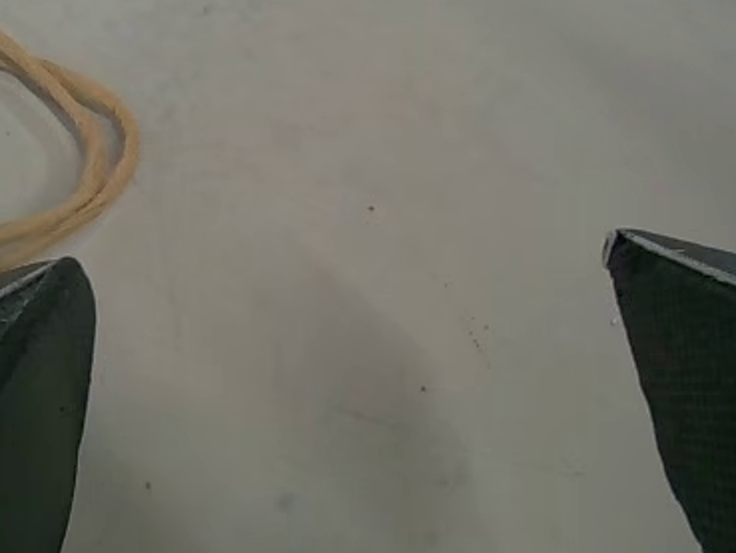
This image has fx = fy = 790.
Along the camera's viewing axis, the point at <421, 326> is 0.142 metres out.
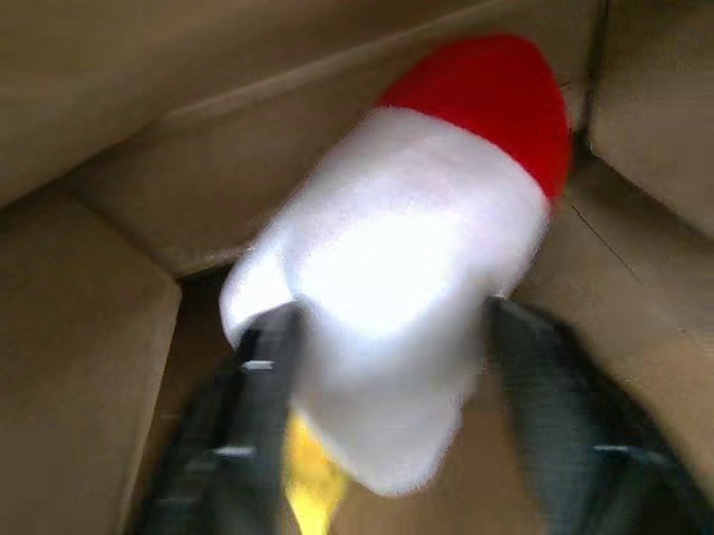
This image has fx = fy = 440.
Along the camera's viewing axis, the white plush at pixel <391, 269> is 0.099 metres out.
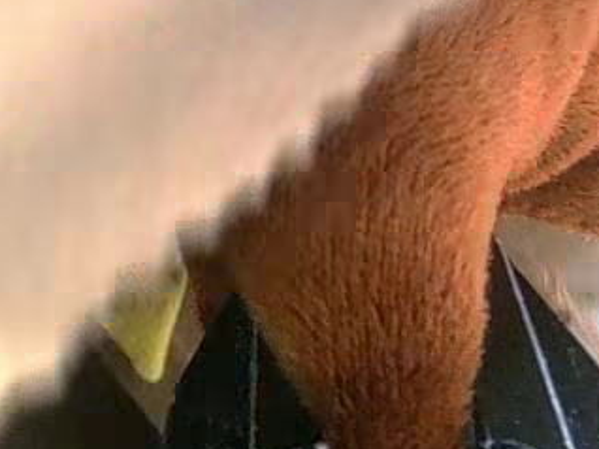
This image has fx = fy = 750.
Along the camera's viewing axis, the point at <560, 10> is 0.065 metres out.
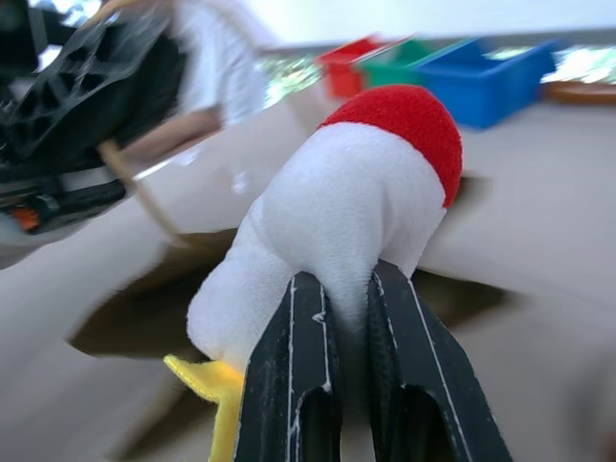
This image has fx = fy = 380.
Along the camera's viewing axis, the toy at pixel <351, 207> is 0.086 metres out.
